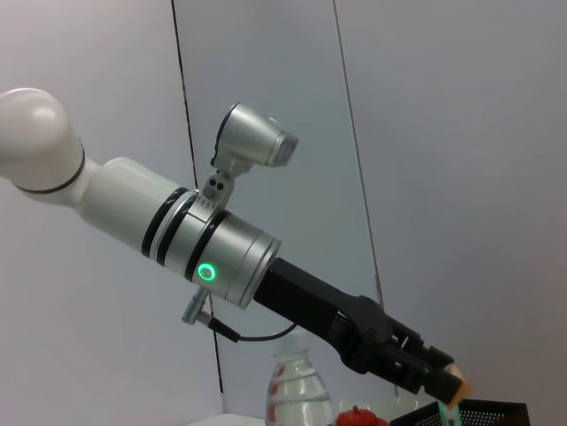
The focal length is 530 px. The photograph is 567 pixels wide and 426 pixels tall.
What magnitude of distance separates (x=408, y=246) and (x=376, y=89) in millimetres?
209

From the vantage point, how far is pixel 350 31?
2.413 ft

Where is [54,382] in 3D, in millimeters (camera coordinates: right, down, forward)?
(-364, 260, 840)

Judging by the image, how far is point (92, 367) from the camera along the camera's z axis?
2.875 feet

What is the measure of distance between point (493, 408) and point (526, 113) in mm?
306

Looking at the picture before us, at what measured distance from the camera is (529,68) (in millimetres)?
555

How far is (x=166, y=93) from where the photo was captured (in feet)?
3.39

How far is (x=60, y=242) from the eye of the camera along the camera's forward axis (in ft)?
2.88

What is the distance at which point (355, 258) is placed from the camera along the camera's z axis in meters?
0.74

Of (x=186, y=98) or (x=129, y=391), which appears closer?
(x=129, y=391)

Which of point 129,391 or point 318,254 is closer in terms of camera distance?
point 318,254

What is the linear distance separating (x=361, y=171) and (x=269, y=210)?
20.5cm

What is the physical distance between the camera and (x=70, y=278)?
87.7 cm

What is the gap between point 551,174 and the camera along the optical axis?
1.788 ft

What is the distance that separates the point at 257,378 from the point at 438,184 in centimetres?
48.2

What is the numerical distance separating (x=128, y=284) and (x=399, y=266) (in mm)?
488

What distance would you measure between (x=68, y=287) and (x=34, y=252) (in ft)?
0.25

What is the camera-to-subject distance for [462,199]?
0.62 m

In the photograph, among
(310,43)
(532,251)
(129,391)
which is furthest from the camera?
(129,391)

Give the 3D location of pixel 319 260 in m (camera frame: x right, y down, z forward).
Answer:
(0.044, 0.069, 0.794)

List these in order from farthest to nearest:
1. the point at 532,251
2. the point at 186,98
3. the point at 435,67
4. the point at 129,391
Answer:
the point at 186,98 > the point at 129,391 > the point at 435,67 > the point at 532,251

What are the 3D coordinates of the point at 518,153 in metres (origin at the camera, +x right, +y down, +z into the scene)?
(0.241, -0.063, 0.568)

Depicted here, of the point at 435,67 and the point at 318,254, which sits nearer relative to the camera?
the point at 435,67
